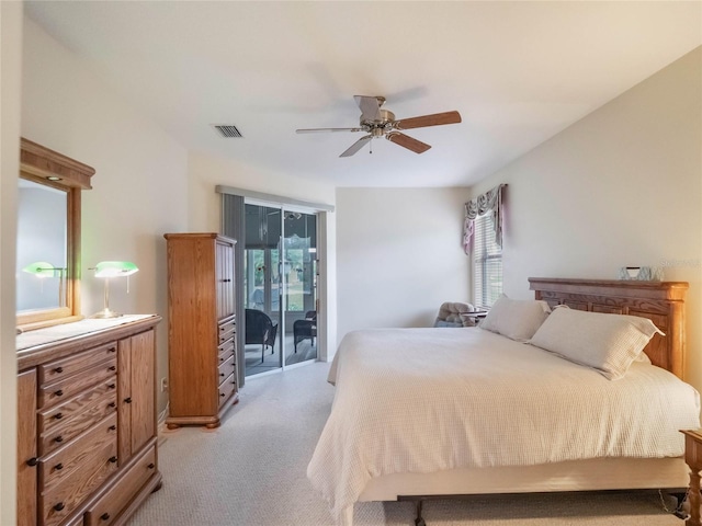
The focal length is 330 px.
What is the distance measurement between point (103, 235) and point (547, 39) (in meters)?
3.08

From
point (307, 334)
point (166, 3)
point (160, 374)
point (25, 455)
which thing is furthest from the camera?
point (307, 334)

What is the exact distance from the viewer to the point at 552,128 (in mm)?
3068

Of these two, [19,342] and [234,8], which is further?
[234,8]

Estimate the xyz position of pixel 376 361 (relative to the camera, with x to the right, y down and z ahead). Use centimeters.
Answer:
(17, 65, 218)

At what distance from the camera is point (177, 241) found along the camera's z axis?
9.51ft

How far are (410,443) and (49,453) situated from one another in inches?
59.4

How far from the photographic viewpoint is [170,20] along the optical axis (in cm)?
172

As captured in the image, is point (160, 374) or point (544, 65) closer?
point (544, 65)

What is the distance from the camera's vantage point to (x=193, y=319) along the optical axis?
2.92 m

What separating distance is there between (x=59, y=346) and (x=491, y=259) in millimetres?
4682

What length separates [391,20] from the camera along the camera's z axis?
1.71 m

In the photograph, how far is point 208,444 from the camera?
103 inches

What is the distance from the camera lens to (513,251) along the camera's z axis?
403 cm

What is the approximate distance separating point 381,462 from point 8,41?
1.94 meters

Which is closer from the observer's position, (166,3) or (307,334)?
(166,3)

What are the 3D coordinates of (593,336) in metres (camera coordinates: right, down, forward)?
(1.53, 0.47, 2.06)

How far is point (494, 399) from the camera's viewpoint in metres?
1.71

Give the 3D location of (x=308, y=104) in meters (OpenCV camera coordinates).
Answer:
(-0.33, -1.23, 2.55)

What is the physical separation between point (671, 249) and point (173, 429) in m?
4.02

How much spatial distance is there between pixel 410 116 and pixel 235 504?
3.02m

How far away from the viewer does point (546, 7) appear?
64.0 inches

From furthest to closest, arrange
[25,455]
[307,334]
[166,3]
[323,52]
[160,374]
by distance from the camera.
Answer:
[307,334] > [160,374] > [323,52] > [166,3] > [25,455]
